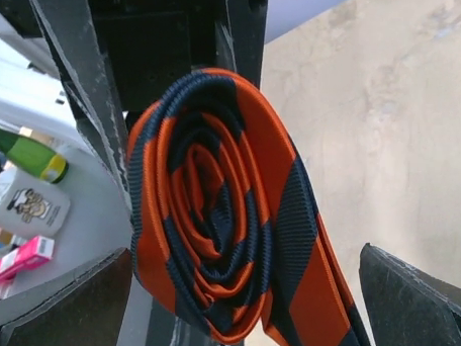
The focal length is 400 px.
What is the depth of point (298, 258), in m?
0.14
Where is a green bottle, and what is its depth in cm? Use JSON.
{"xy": [29, 154], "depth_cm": 76.1}
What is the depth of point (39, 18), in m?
0.14
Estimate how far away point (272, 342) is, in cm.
38.2
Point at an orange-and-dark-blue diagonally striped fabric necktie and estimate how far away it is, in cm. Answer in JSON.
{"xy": [232, 249], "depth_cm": 13.8}
